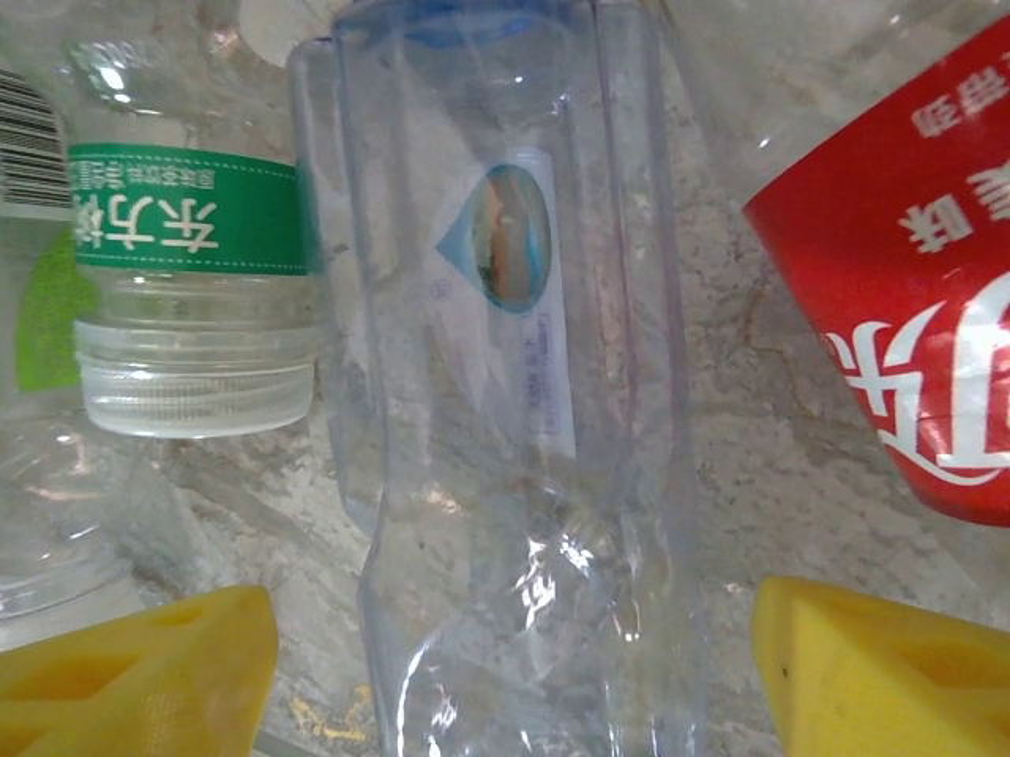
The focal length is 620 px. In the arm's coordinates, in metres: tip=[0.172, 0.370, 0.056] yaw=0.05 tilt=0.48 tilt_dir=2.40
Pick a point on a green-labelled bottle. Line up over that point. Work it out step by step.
Green-labelled bottle: at (190, 237)
Going straight down, the gripper lands at: (576, 528)
Gap right in the picture: about -0.049 m
Gap up in the picture: about 0.059 m
Picture right, in the arm's axes = (cos(yaw), sin(yaw)) = (cos(0.05), sin(0.05)) = (0.999, 0.050)
Picture up, in the arm's axes = (-sin(yaw), cos(yaw)) = (-0.050, 0.999)
Move = gap right * picture right + gap up * picture up = -0.049 * (0.999, 0.050) + 0.059 * (-0.050, 0.999) = (-0.052, 0.056) m
Goal = tip + move = (0.172, 0.370) + (-0.052, 0.056) = (0.120, 0.426) m
Length of the move = sqrt((-0.052)^2 + 0.056^2) = 0.076 m
Lined up before the move (within 0.02 m)? 0.076 >= 0.02, so no
